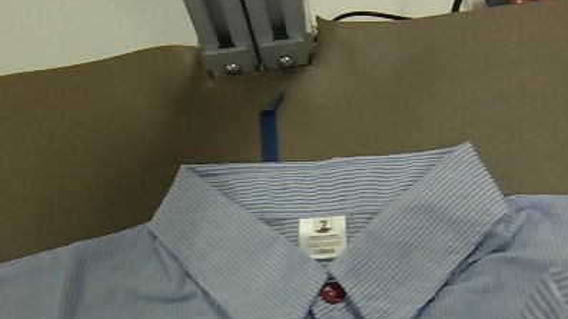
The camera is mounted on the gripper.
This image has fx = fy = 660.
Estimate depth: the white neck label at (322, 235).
~35.6 centimetres
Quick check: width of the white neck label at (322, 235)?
~2.6 centimetres
